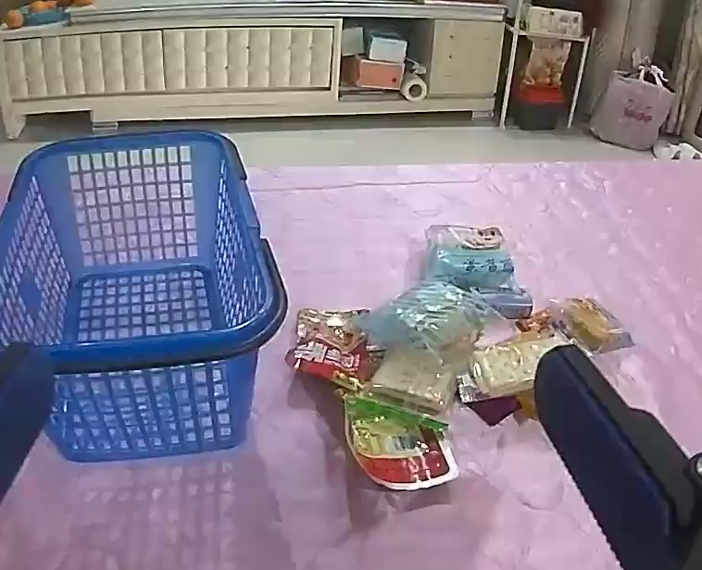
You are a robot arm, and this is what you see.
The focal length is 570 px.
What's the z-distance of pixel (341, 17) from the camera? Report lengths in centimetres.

156.6 centimetres from the camera.

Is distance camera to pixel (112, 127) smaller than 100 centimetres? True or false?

false

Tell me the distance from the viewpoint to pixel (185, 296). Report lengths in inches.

The depth is 17.7 inches.

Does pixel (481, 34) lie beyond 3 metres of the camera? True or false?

false

